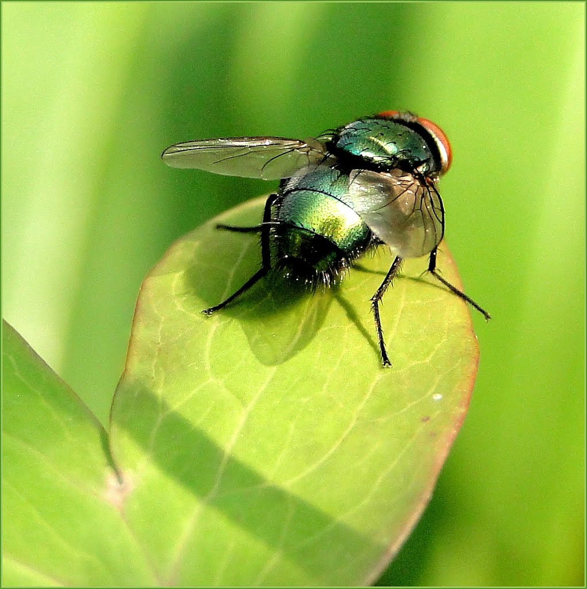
Can you measure pixel 184,26 to the green leaf at 285,415? Roughly is fine.
Answer: 1 in
How much distance separates the camera from pixel 240,186?
a) 4 in b) 2 in
Answer: b
Camera distance of pixel 54,121?
a) 8 in b) 1 in c) 4 in d) 2 in
Answer: d
Please report the distance between the lens and pixel 184,26.
a) 2 in b) 1 in c) 4 in d) 3 in
Answer: a
Given 3 in, is the green fly nearer the camera than that?
a) Yes b) No
Answer: a
